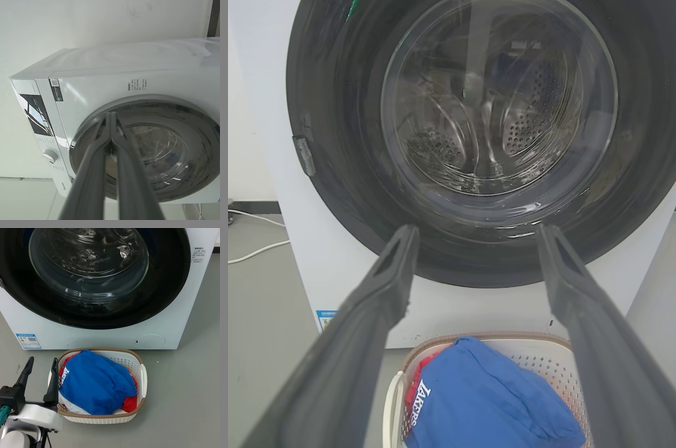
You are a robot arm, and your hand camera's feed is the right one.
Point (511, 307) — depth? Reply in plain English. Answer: The estimated depth of point (511, 307) from the camera is 57.1 centimetres.
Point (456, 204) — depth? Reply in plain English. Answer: The estimated depth of point (456, 204) from the camera is 47.9 centimetres.
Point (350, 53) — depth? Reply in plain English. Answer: The estimated depth of point (350, 53) from the camera is 33.2 centimetres.
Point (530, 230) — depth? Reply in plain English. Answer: The estimated depth of point (530, 230) from the camera is 45.3 centimetres.
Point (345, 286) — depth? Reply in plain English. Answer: The estimated depth of point (345, 286) from the camera is 53.1 centimetres.
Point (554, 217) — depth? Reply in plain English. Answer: The estimated depth of point (554, 217) from the camera is 44.9 centimetres.
